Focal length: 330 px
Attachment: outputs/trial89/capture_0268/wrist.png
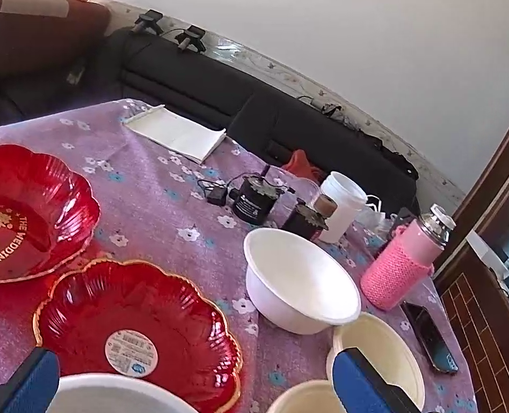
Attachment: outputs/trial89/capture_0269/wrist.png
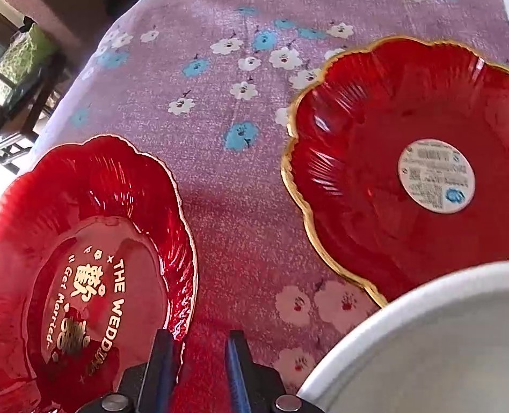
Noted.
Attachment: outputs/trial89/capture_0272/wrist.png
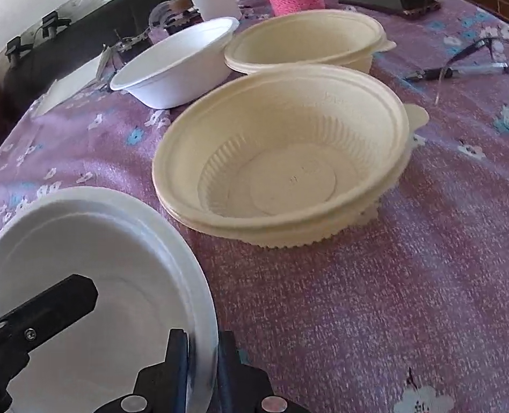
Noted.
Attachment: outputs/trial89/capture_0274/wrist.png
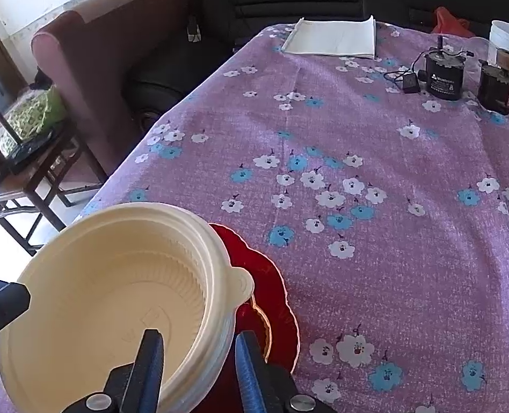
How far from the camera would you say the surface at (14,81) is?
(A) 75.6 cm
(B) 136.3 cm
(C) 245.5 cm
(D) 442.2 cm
(C)
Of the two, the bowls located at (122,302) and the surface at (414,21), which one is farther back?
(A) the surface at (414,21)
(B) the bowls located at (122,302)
(A)
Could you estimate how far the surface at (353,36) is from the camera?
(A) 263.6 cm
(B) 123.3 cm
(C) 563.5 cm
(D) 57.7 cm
(D)
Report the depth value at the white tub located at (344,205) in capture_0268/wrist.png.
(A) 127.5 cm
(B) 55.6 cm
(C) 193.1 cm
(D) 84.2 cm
(B)
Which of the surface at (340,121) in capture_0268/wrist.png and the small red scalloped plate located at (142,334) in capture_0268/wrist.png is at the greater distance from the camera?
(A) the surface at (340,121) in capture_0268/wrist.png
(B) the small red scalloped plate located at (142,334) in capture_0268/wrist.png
(A)
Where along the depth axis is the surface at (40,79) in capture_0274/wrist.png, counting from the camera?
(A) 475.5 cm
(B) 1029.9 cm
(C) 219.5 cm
(C)
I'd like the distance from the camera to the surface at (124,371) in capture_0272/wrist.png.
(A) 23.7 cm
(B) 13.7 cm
(B)
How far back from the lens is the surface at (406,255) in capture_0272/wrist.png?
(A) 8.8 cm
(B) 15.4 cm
(B)
